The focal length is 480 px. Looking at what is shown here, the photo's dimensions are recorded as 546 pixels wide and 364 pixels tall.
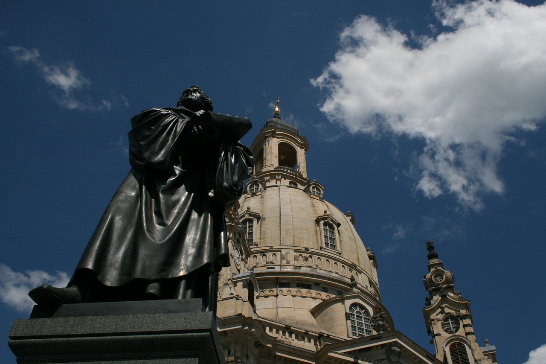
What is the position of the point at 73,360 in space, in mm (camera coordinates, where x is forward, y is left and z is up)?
(3113, 1305, -1167)

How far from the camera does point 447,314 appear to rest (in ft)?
124

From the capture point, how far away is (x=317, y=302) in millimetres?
38500

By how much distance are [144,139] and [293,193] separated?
152ft

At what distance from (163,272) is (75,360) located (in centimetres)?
89

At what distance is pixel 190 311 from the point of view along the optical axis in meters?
3.33

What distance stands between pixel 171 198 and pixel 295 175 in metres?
52.4

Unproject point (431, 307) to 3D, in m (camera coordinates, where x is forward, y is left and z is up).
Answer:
(38.59, -12.89, -10.17)

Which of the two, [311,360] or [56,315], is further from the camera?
[311,360]

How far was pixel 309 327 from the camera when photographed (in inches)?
1329

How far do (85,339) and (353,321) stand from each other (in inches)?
1335

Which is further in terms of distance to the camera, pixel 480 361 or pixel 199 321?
pixel 480 361

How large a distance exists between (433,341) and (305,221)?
15558 mm

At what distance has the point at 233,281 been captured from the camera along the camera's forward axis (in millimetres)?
28859

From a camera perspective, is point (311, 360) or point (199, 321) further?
point (311, 360)

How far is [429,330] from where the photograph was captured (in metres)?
37.8

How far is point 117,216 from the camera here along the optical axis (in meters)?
3.96

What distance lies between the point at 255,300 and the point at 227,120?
29.5 meters

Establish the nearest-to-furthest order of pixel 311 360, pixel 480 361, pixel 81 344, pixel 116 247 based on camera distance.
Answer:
pixel 81 344
pixel 116 247
pixel 311 360
pixel 480 361

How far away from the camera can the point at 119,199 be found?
13.4 ft

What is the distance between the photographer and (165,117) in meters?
4.61

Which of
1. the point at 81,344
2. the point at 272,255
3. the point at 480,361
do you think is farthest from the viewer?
the point at 272,255

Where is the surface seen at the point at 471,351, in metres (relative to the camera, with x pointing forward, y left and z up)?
(34.94, -14.61, -12.43)
